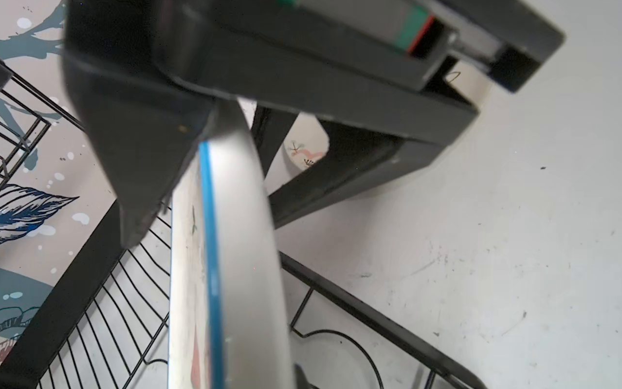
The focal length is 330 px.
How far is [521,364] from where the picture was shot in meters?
0.197

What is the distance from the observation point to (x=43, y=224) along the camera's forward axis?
481 millimetres

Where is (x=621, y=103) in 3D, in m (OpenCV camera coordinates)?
(0.191, -0.054, 0.241)

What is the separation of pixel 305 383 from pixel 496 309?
0.171m

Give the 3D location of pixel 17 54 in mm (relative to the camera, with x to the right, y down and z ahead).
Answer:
(-459, -205, 443)

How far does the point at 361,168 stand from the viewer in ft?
0.279

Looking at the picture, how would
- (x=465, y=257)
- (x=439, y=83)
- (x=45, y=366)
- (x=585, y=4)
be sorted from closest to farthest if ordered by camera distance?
1. (x=439, y=83)
2. (x=465, y=257)
3. (x=585, y=4)
4. (x=45, y=366)

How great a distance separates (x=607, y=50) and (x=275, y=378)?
0.315 m

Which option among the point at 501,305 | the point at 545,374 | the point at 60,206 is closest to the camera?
the point at 545,374

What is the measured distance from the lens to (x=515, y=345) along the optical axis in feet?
0.664

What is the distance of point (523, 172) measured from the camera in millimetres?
247

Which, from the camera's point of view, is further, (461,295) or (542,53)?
(461,295)

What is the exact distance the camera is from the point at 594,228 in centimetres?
21.4

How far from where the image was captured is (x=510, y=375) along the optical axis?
197 millimetres

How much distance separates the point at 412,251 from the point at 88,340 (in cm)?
37.0

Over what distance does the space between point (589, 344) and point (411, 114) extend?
18.8 centimetres

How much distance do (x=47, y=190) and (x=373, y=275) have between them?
539 millimetres

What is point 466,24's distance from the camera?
0.061 metres

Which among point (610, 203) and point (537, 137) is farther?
point (537, 137)

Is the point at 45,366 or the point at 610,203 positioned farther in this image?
the point at 45,366

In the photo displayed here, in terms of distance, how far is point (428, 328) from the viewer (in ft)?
0.735

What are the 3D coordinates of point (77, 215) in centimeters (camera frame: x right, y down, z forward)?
(-41.3, 3.5, 52.2)
